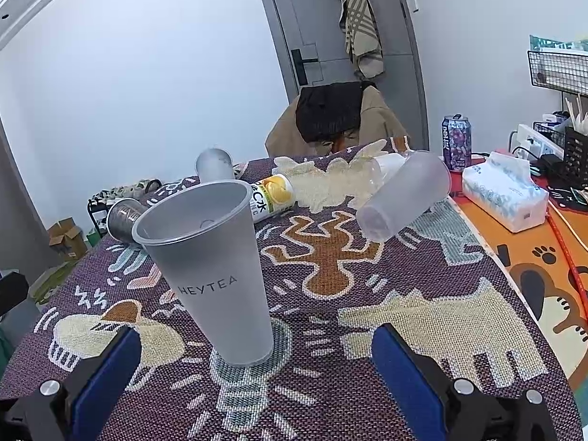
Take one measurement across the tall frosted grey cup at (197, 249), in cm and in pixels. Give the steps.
Physical span ≈ 12.8 cm
Opposite edges: (188, 188), (211, 343)
Span in the image = √((211 − 188)² + (343 − 188)²) = 157 px
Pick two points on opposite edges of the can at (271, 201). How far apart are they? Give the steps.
Physical span ≈ 6.0 cm
Opposite edges: (263, 179), (276, 214)
Span in the image = √((276 − 263)² + (214 − 179)²) = 37 px
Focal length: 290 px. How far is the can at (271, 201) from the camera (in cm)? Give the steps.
Depth = focal length × physical span ÷ span in the image = 290 × 6.0 ÷ 37 = 47.0 cm
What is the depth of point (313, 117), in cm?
104.8
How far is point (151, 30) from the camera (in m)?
1.487
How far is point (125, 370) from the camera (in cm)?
9.5
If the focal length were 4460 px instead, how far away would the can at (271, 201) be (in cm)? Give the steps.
Depth = focal length × physical span ÷ span in the image = 4460 × 6.0 ÷ 37 = 723.2 cm
